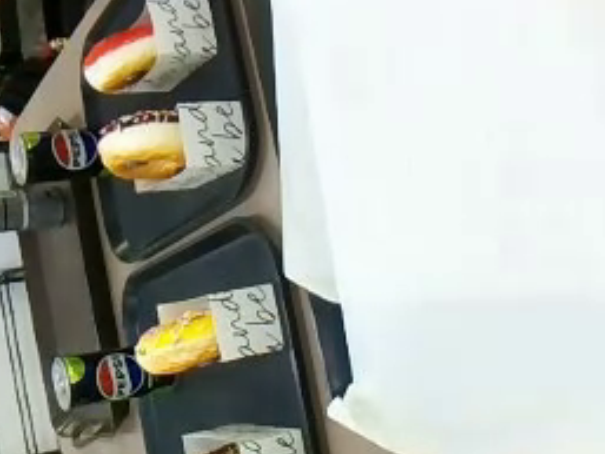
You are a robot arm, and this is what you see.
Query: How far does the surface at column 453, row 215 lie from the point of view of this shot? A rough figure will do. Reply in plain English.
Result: Approximately 17 in.
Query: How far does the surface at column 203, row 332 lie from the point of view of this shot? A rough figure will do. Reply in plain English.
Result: Approximately 25 in.
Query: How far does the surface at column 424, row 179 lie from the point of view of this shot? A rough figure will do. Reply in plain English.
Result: Approximately 18 in.
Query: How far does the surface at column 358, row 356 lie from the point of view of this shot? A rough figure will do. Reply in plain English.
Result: Approximately 22 in.
